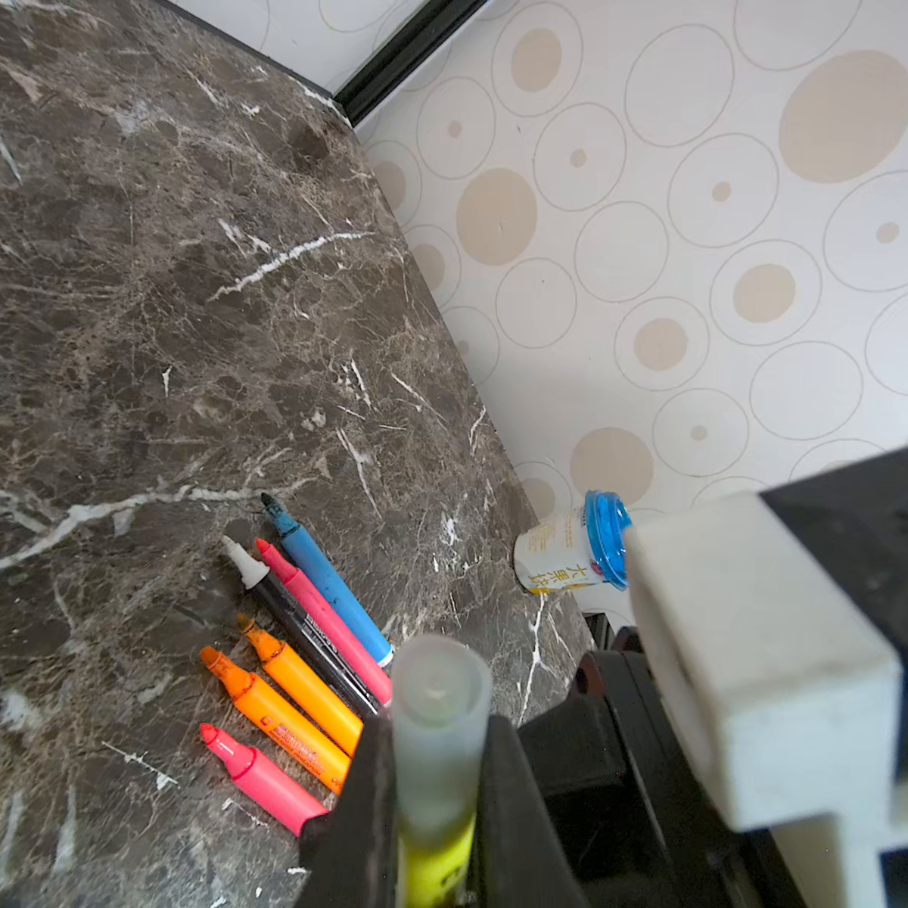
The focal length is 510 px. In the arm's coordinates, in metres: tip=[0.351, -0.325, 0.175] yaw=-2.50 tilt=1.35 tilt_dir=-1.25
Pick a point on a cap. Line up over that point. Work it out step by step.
Cap: pixel (440, 691)
Going straight down, the gripper lands at: (44, 824)
Gap right in the image ≈ -0.022 m, after correcting for the viewing angle (in raw pixels, the point is right of the landing spot)
Gap up in the image ≈ 0.000 m
Image right, in the arm's axes = (cos(yaw), sin(yaw)) = (cos(-2.50), sin(-2.50)) = (-0.801, -0.598)
Image up, in the arm's axes = (-sin(yaw), cos(yaw)) = (0.598, -0.801)
Move = gap right × image right + gap up × image up = -0.022 × (-0.801, -0.598) + 0.000 × (0.598, -0.801) = (0.018, 0.013) m
Goal = tip + move = (0.351, -0.325) + (0.018, 0.013) = (0.369, -0.312) m
Distance to move = √(0.018² + 0.013²) = 0.022 m
Already lined up (within 0.02 m)? 0.022 ≥ 0.02, so no
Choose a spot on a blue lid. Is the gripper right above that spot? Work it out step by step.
Blue lid: pixel (608, 539)
Going straight down, the gripper lands at: (44, 824)
Gap right in the image ≈ 0.345 m
Gap up in the image ≈ 0.233 m
Image right, in the arm's axes = (cos(yaw), sin(yaw)) = (cos(-2.50), sin(-2.50)) = (-0.801, -0.598)
Image up, in the arm's axes = (-sin(yaw), cos(yaw)) = (0.598, -0.801)
Move = gap right × image right + gap up × image up = 0.345 × (-0.801, -0.598) + 0.233 × (0.598, -0.801) = (-0.137, -0.393) m
Goal = tip + move = (0.351, -0.325) + (-0.137, -0.393) = (0.214, -0.718) m
Distance to move = √((-0.137)² + (-0.393)²) = 0.416 m
Lined up (within 0.02 m)? 0.416 ≥ 0.02, so no
